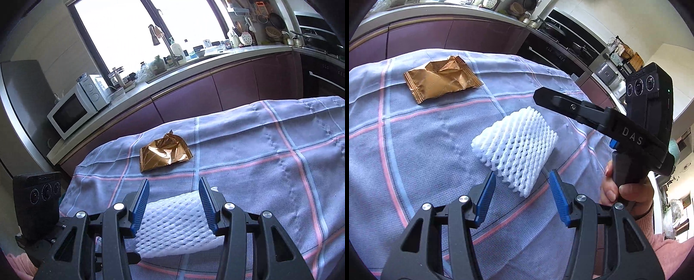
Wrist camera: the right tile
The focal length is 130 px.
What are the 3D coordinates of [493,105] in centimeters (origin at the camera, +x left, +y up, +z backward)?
(4.1, 4.7, -17.6)

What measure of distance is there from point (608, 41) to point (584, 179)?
198.7cm

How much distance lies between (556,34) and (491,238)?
64.68 inches

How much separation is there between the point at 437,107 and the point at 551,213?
176mm

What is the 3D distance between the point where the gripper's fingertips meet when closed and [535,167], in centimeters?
1.6

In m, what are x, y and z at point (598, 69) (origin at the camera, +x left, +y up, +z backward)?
(-0.891, 0.824, -1.241)

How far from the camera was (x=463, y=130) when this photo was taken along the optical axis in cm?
13.2

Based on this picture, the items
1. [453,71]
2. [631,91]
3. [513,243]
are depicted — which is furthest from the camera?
[453,71]

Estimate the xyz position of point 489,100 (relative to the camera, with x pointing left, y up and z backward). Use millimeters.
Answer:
(46, 55, -178)

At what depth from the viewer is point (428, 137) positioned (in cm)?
10.5

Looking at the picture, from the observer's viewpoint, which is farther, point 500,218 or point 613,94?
point 613,94

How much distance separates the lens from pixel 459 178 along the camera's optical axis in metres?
0.104

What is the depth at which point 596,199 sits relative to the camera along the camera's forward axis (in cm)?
18.7

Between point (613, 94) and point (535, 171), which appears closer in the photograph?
point (535, 171)

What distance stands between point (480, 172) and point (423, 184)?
0.181ft

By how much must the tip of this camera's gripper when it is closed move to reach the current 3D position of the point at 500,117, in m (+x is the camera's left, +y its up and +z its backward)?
(0.028, 0.063, -0.041)

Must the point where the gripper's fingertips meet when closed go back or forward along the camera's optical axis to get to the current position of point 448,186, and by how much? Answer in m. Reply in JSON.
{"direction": "back", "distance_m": 0.036}

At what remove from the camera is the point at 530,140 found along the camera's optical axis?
149mm

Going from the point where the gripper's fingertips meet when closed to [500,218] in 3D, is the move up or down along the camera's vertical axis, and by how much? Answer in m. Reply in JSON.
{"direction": "down", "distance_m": 0.036}

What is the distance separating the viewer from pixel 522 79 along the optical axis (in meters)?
0.259

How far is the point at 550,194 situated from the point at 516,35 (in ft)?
4.712

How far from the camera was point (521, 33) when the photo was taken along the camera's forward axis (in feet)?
3.468

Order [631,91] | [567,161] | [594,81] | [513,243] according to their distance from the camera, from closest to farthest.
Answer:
[513,243] → [631,91] → [567,161] → [594,81]

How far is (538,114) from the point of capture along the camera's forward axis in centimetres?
17.5

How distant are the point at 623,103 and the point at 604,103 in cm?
26.5

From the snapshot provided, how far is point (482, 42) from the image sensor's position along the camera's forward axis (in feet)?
2.309

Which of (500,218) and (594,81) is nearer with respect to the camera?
(500,218)
